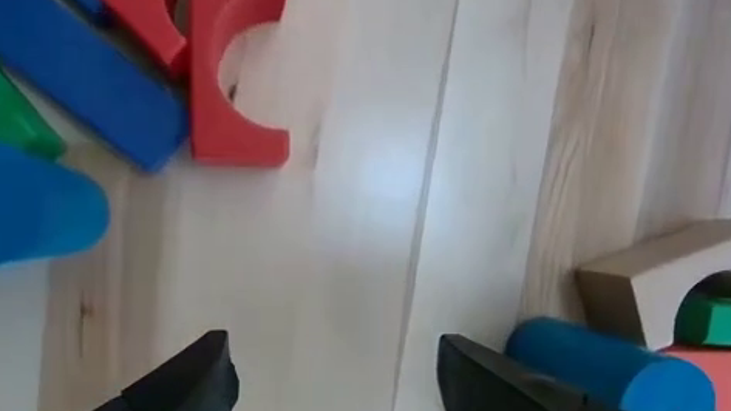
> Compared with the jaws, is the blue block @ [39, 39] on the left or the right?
left
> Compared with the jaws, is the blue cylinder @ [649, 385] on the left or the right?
right
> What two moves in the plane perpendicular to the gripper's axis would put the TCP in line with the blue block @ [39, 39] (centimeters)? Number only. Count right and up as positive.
(-8.9, 6.8)
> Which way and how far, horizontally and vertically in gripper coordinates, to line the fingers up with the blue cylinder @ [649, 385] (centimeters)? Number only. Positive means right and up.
(8.9, -2.4)
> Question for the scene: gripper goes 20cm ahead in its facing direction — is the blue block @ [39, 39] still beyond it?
no
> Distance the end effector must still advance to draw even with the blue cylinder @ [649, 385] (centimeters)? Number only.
2.4
